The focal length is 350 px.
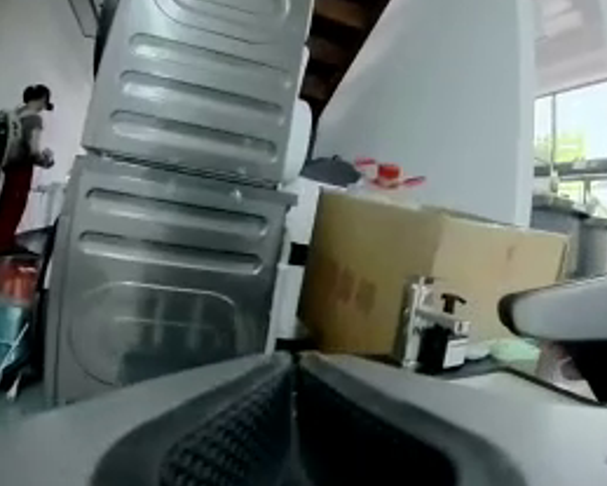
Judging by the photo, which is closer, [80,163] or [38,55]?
[80,163]

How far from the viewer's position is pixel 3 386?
972 millimetres

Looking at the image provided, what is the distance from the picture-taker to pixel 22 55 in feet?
7.17

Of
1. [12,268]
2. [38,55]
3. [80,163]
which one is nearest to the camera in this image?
[80,163]

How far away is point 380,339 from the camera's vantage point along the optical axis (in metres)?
0.79

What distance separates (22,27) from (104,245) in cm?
286.0

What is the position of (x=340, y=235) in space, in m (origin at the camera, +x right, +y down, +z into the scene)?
(0.105, -0.018, 0.994)

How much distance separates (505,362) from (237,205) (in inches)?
26.60

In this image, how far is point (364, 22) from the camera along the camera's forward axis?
1755mm

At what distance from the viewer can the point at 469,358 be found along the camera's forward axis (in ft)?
2.28

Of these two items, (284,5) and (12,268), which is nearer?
(284,5)

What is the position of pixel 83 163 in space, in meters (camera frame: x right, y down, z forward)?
(-0.465, -0.156, 0.656)

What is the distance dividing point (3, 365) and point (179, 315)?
78.1cm

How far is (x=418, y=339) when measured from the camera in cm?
65.6

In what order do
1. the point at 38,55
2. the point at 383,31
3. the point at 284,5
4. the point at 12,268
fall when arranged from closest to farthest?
the point at 284,5 → the point at 12,268 → the point at 383,31 → the point at 38,55

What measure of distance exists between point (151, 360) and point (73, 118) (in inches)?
125.50

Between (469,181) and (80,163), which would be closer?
(80,163)

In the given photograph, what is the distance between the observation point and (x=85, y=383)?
0.72 meters

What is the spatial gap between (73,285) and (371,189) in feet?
2.54

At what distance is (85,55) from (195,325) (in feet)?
11.46

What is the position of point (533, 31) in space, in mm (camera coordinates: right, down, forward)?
(901, -776, 1075)

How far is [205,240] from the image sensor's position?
0.78 m

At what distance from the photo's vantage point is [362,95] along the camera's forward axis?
210.9 cm
